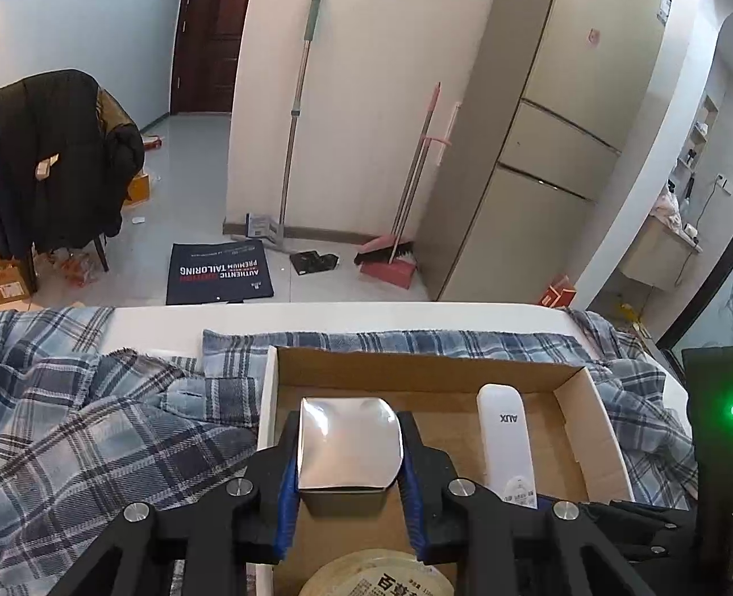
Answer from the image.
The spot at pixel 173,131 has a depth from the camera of 2.739 m.
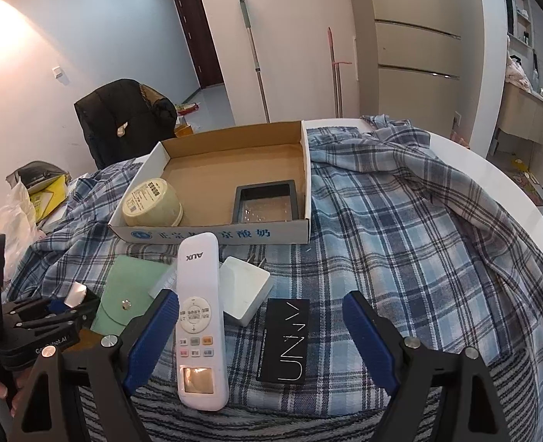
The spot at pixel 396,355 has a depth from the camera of 0.063 m.
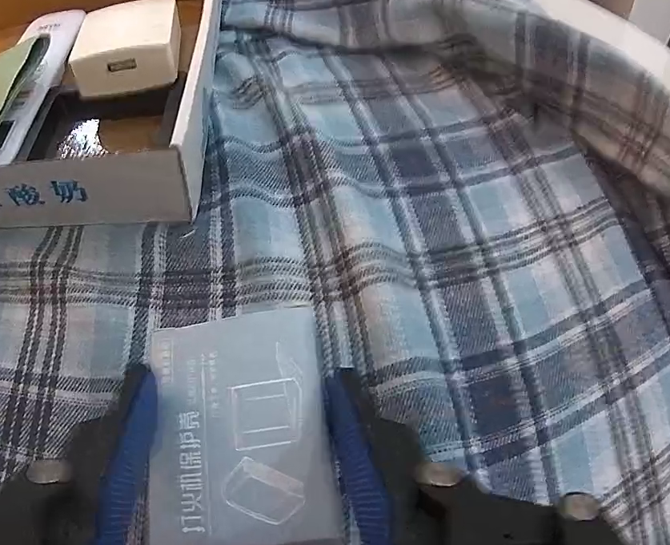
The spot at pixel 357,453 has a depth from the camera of 0.093 m.
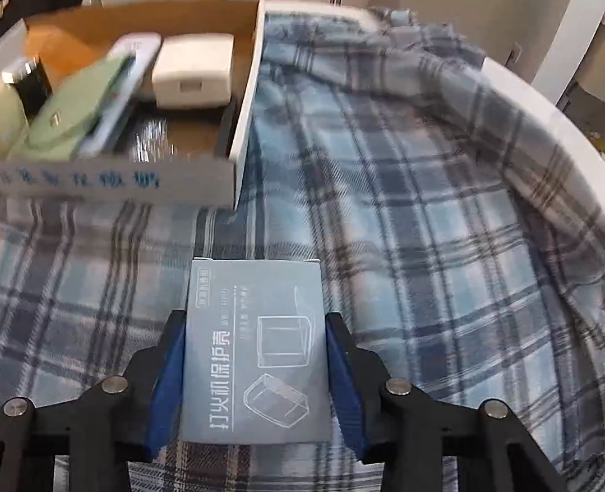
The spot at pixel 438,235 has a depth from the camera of 0.184 m.
